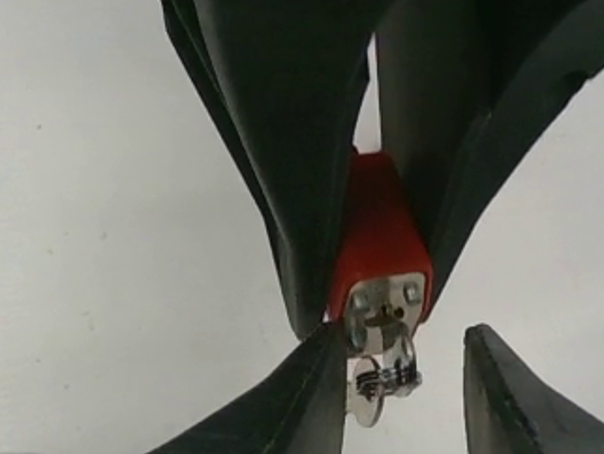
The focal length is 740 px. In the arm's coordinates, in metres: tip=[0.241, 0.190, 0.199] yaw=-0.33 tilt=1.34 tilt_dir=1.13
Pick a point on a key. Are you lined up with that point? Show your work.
Key: pixel (379, 379)
Spot straight below the gripper: (404, 342)
Gap right in the image ≈ -0.003 m
Gap up in the image ≈ -0.007 m
Image right, in the arm's axes = (cos(yaw), sin(yaw)) = (cos(-0.33), sin(-0.33)) = (0.946, -0.324)
Image up, in the arm's axes = (-sin(yaw), cos(yaw)) = (0.324, 0.946)
Move = gap right × image right + gap up × image up = -0.003 × (0.946, -0.324) + (-0.007) × (0.324, 0.946) = (-0.005, -0.006) m
New position = tip + move = (0.241, 0.190) + (-0.005, -0.006) = (0.236, 0.184) m
Distance to move = √((-0.005)² + (-0.006)²) = 0.008 m
Lined up (within 0.02 m)? 0.008 < 0.02, so yes
